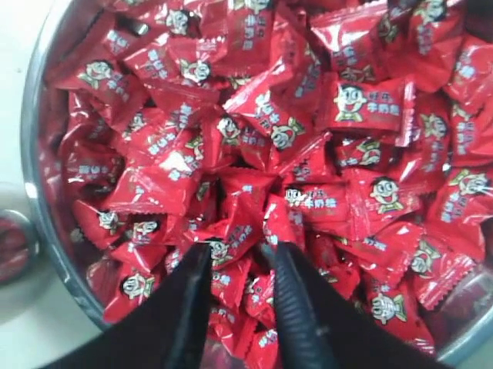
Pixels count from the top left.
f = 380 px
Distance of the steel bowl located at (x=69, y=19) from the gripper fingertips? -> about 14.5 cm
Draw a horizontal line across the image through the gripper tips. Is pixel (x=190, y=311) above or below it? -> below
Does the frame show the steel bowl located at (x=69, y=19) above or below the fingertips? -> above
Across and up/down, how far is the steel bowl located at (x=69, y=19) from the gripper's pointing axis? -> 8.2 cm left; 7.5 cm up
